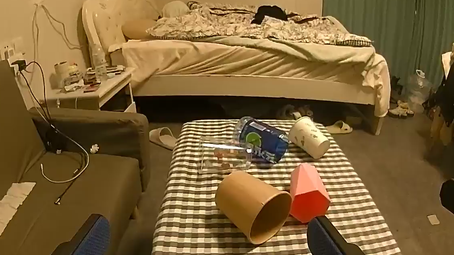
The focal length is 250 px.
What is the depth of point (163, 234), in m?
0.361
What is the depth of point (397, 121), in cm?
182.4
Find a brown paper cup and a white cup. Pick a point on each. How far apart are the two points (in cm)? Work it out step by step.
Brown paper cup: pixel (256, 206), depth ≈ 30.8 cm
White cup: pixel (305, 134), depth ≈ 51.6 cm
Difference in the image plane ≈ 18.5 cm
Depth difference = 51.6 − 30.8 = 20.8 cm
Total distance = √(difference in the image plane² + depth difference²) = √(18.5² + 20.8²) = 27.8 cm
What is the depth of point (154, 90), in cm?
159.0
